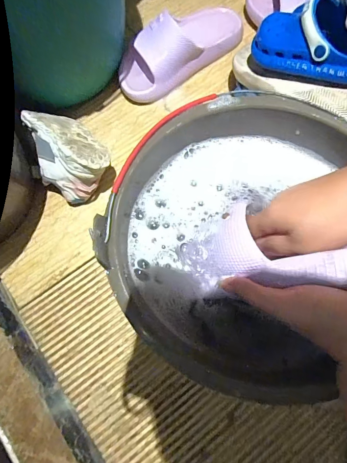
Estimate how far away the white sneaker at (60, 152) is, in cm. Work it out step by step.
Opposite edges: (20, 114), (101, 177)
Real size across the line of sight: about 14.8 cm
Size in pixels = sqrt((101 - 20)^2 + (177 - 114)^2) = 103 px
Focal length: about 310 px
Depth = focal length * real size / size in pixels = 310 * 14.8 / 103 = 44.5 cm
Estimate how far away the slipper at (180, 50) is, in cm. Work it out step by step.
Opposite edges: (121, 88), (234, 11)
Real size across the line of sight: about 23.0 cm
Size in pixels = sqrt((234 - 121)^2 + (88 - 11)^2) = 137 px
Depth = focal length * real size / size in pixels = 310 * 23.0 / 137 = 52.0 cm
